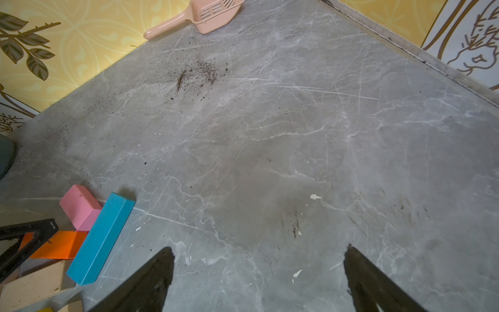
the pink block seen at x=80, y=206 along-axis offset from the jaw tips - 11.2 centimeters
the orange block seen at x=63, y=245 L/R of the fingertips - left
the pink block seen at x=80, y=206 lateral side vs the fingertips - left
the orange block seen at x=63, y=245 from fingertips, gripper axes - left 23.6 centimeters, down 9.7 centimeters and forward 8.2 centimeters
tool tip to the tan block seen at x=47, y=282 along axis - 5.7 centimeters
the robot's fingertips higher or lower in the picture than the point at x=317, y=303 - higher
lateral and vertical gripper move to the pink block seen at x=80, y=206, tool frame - left 22.9 centimeters and down 6.7 centimeters
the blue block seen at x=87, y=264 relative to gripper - left 19.0 centimeters, down 10.0 centimeters and forward 6.1 centimeters
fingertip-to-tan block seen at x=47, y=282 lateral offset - left 24.1 centimeters
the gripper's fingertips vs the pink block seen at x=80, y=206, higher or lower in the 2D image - lower
